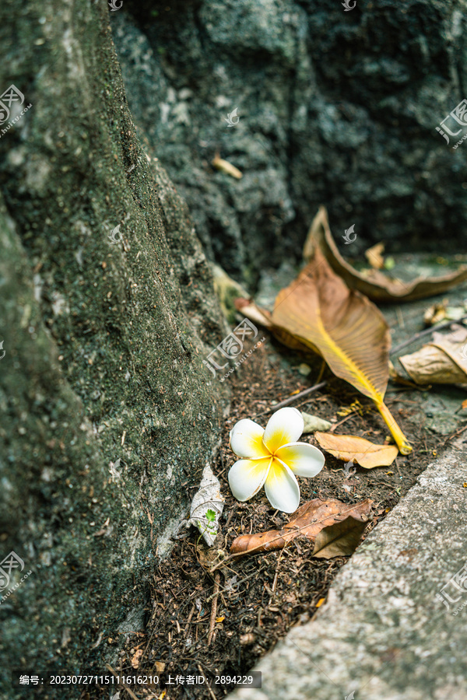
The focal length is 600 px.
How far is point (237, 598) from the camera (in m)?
0.38
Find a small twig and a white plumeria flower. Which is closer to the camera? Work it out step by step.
Small twig: at (293, 398), depth ≈ 49.6 cm
White plumeria flower: at (272, 459), depth ≈ 41.4 cm
Depths: 41.4 < 49.6
Closer: white plumeria flower
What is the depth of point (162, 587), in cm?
39.3
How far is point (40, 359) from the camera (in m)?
0.32
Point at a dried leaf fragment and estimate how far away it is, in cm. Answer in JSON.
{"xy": [313, 528], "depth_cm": 39.8}
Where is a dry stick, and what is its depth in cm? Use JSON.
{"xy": [213, 607], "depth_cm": 38.0}
